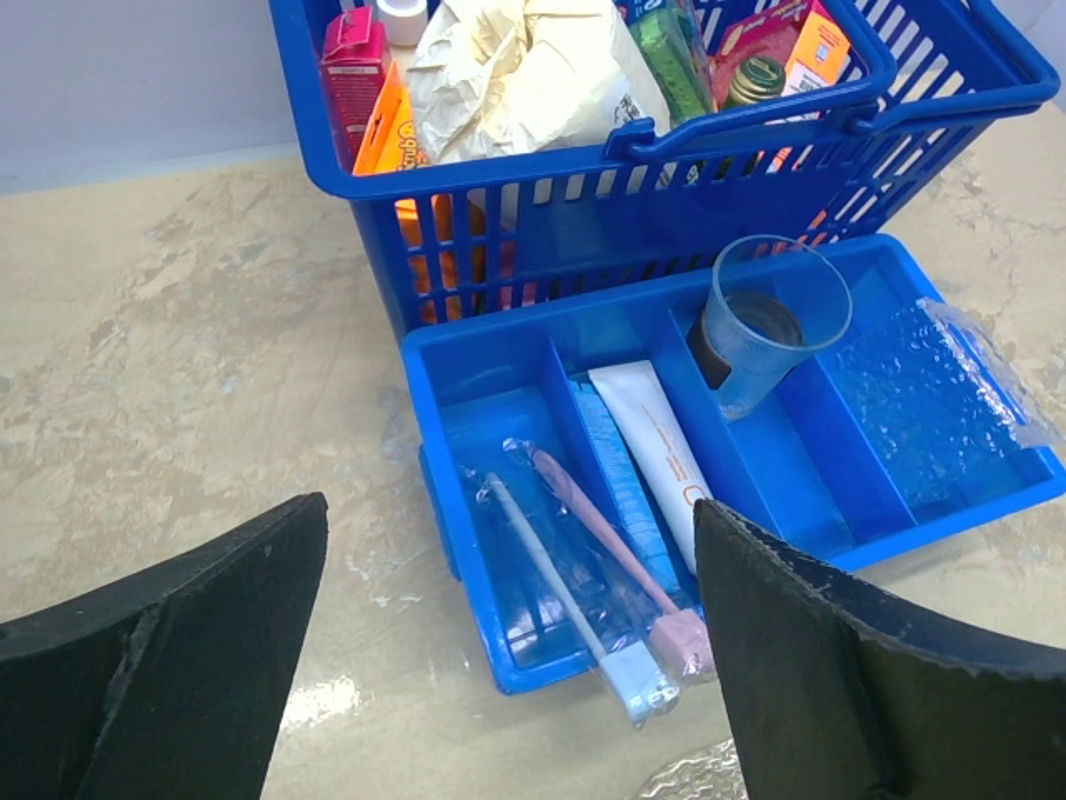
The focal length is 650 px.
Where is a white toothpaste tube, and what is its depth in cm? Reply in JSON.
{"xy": [630, 390], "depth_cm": 44.1}
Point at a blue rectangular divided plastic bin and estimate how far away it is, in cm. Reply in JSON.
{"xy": [797, 465], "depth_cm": 44.4}
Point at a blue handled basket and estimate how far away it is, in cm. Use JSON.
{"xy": [938, 67], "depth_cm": 40.4}
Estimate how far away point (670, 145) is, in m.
0.281
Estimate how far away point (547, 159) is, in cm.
28.1
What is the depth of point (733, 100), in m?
0.347
